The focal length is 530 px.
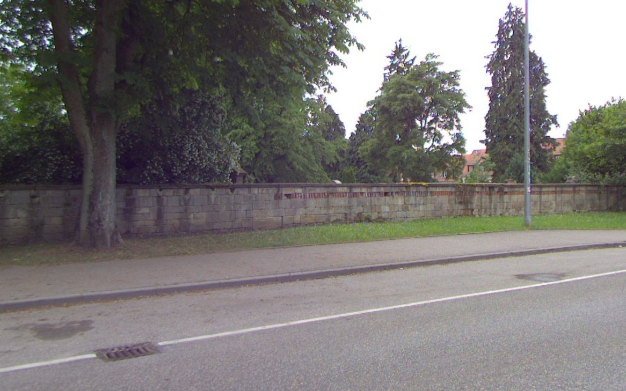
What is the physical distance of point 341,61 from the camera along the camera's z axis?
1347 centimetres

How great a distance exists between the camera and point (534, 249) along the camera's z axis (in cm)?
1246

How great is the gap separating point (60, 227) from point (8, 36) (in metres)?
6.14

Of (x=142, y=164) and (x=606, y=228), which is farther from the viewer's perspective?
(x=606, y=228)

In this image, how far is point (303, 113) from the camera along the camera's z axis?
120 feet

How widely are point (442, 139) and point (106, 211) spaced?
172ft

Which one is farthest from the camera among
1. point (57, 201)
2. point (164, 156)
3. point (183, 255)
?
point (164, 156)

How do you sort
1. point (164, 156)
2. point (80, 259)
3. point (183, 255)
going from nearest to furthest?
point (80, 259)
point (183, 255)
point (164, 156)

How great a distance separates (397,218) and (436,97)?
122 ft

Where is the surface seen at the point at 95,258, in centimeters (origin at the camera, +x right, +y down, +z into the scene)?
(-407, 114, 1006)

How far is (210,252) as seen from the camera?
1080 centimetres

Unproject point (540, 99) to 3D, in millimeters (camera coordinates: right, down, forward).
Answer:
(22683, -9230, 51998)

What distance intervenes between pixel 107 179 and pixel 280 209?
559 cm

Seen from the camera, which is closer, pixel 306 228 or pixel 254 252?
pixel 254 252

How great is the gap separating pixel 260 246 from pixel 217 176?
18.3 feet

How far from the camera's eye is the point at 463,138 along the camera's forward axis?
58929 mm

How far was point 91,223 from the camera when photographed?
11.4 meters

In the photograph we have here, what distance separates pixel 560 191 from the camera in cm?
2427

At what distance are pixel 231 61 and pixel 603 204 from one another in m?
22.0

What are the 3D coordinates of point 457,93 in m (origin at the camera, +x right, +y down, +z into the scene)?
(14.86, -10.14, 53.58)

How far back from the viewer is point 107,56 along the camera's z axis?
11715 mm

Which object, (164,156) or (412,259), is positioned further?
(164,156)

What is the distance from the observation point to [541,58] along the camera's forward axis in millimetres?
53492
